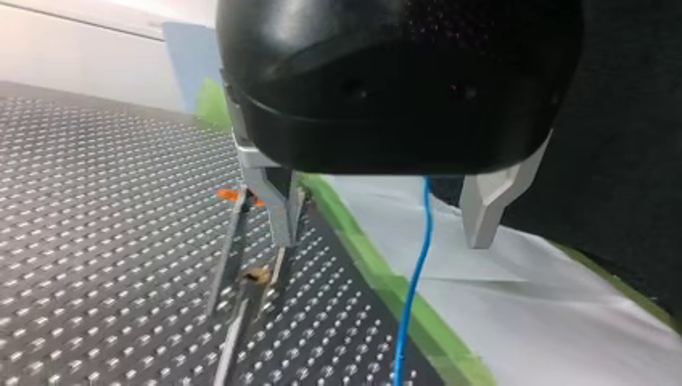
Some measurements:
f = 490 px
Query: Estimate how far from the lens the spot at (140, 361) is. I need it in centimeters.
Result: Approximately 30.8cm
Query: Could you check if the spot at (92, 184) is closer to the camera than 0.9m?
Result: Yes
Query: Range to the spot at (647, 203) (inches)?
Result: Approximately 28.1in
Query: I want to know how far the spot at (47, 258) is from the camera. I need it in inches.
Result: Approximately 14.4in
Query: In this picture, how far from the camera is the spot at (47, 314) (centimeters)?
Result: Approximately 31.8cm
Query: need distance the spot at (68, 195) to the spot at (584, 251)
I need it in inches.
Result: Approximately 28.8in
